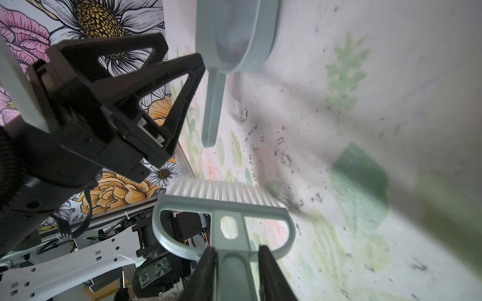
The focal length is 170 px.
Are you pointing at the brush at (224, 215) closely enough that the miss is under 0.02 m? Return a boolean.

True

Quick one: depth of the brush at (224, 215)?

About 0.12 m.

